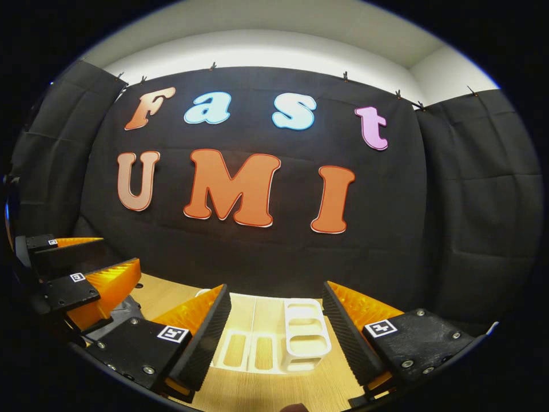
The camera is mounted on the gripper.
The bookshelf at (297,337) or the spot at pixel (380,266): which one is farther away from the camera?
I think the spot at pixel (380,266).
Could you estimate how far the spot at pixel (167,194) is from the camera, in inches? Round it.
Depth: 27 inches.
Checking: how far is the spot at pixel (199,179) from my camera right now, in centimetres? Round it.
Somewhere near 68 centimetres.
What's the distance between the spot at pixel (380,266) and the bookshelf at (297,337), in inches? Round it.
I'd say 25 inches.
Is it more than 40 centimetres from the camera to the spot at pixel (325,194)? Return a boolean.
True
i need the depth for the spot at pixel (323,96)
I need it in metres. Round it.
The camera is 0.72 metres from the spot at pixel (323,96).
